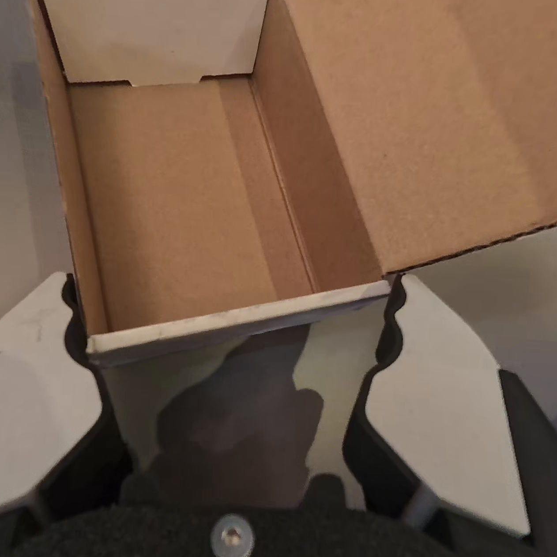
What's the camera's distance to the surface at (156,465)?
~136 mm
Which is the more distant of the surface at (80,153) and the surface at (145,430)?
the surface at (80,153)
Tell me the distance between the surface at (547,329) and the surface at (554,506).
~197 mm
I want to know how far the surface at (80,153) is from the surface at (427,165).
~152 mm
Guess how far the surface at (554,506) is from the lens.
~61 mm
